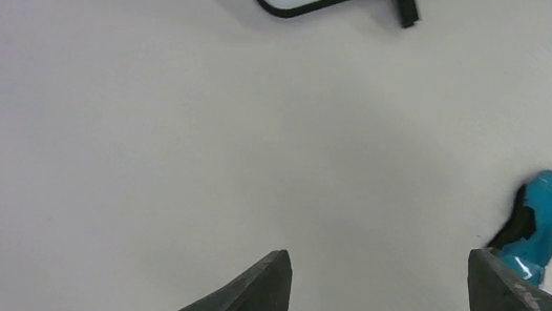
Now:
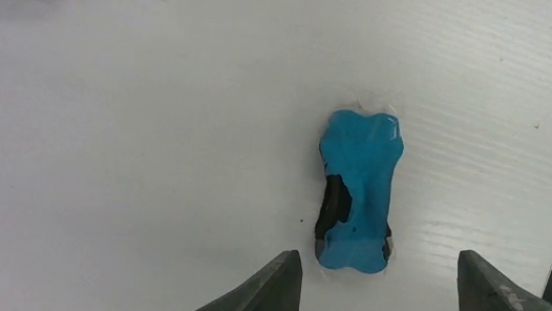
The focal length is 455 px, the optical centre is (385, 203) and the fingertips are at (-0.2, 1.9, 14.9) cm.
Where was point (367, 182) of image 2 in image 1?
[548, 224]
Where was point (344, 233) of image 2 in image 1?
[517, 252]
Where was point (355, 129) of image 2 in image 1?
out of view
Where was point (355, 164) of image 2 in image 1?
[545, 208]
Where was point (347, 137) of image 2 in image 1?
[547, 188]
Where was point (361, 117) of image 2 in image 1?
out of view
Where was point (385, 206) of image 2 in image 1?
out of view
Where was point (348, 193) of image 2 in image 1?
[534, 224]
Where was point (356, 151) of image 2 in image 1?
[549, 200]
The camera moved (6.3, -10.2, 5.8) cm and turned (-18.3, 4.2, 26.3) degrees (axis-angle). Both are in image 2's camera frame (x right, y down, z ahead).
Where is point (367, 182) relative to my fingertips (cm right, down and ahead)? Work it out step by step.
In image 1: (548, 224)
Lens distortion: small
Corrected for the turn = (548, 224) rotated by (18.3, -4.2, -26.3) degrees = (479, 10)
Shift in y = 10 - 182 = -172 px
Pixels from centre = 10 - 203 = -193 px
Depth = (focal length * move down - pixels from centre * move ahead) / shift = (455 * (-10.2) - (-193) * 5.8) / (-172) = (-4641 - (-1119.4)) / (-172) = -3521.6 / (-172) = 20.5 cm
Right of the camera = (x - centre x) * depth / focal length = (367 - 385) * 20.5 / 455 = -0.8 cm
Down from the camera = (y - centre y) * depth / focal length = (182 - 203) * 20.5 / 455 = -0.9 cm
Offset = (right, down, depth) - fingertips = (-0.8, -0.9, 20.5) - (-0.2, 1.9, 14.9) = (-0.6, -2.8, 5.6) cm
Between the fingers? no
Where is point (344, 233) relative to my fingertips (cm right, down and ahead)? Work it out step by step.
In image 1: (517, 252)
Lens distortion: small
Corrected for the turn = (517, 252) rotated by (18.3, -4.2, -26.3) degrees = (461, 53)
Shift in y = 53 - 233 = -180 px
Pixels from centre = 53 - 203 = -150 px
Depth = (focal length * move down - pixels from centre * move ahead) / shift = (455 * (-10.2) - (-150) * 5.8) / (-180) = (-4641 - (-870)) / (-180) = -3771 / (-180) = 20.9 cm
Right of the camera = (x - centre x) * depth / focal length = (344 - 385) * 20.9 / 455 = -1.9 cm
Down from the camera = (y - centre y) * depth / focal length = (233 - 203) * 20.9 / 455 = 1.4 cm
Offset = (right, down, depth) - fingertips = (-1.9, 1.4, 20.9) - (-0.2, 1.9, 14.9) = (-1.7, -0.5, 6.0) cm
Between the fingers? no
